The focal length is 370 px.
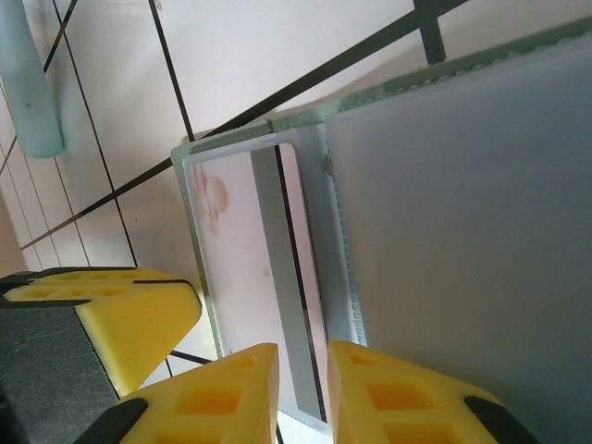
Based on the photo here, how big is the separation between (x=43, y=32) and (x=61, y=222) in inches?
6.15

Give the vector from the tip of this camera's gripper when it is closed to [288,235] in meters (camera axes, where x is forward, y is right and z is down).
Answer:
(0.016, -0.004, -0.032)

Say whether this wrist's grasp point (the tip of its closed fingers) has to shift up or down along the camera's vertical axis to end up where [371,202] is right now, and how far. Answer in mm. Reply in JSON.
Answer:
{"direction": "up", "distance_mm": 40}

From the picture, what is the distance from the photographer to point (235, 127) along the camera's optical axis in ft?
0.41

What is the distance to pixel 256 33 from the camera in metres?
0.11

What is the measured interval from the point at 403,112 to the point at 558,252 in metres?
0.04

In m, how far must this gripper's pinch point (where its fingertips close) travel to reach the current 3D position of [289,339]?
0.03

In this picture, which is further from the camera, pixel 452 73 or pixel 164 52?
pixel 164 52

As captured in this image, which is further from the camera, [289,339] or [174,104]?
[174,104]

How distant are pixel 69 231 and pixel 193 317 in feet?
0.75

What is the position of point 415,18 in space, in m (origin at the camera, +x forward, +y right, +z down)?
(0.077, 0.025, -0.044)

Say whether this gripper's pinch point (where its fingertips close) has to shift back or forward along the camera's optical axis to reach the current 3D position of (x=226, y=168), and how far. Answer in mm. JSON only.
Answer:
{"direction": "forward", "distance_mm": 30}

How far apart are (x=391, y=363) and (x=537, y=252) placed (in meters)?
0.04

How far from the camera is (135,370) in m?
0.12

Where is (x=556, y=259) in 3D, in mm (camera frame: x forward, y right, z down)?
(64, 46, 6)

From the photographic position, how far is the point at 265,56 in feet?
0.36

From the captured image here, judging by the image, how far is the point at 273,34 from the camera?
0.10 meters

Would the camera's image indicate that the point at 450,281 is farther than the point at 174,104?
No

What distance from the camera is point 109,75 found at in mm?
183

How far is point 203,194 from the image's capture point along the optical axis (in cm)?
13.7

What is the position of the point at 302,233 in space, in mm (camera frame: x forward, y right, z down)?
(105, 2, 2)

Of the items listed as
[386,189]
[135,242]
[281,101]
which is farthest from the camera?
[135,242]

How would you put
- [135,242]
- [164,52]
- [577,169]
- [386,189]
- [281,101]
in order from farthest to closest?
[135,242] → [164,52] → [281,101] → [386,189] → [577,169]

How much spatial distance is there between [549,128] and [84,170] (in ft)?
0.86

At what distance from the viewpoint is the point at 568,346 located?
0.215 feet

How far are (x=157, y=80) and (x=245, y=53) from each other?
0.192ft

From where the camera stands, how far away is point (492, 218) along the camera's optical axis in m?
0.07
